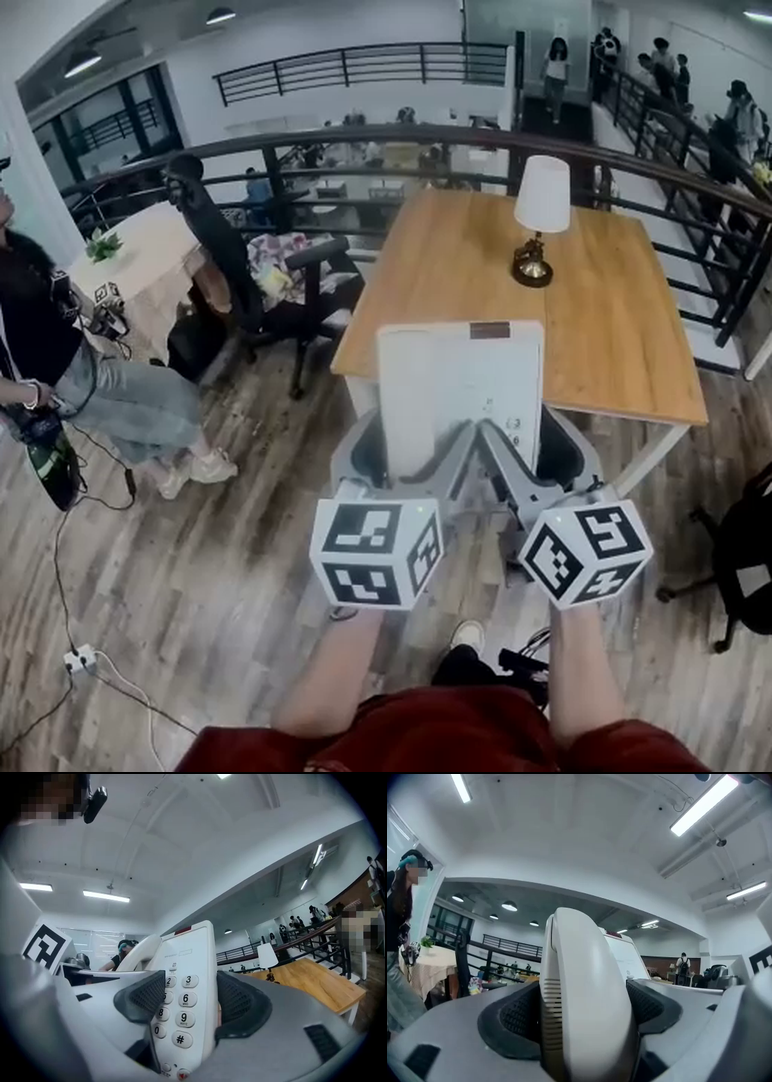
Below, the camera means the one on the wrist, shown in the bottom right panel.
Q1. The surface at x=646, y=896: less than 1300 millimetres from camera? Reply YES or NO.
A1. NO.

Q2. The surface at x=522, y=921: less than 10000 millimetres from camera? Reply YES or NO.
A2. YES.

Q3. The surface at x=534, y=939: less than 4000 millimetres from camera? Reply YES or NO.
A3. NO.

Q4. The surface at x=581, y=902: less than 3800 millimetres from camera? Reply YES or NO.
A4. NO.

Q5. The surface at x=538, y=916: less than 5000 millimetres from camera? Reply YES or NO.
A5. NO.

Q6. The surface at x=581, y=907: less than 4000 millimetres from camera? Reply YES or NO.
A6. NO.

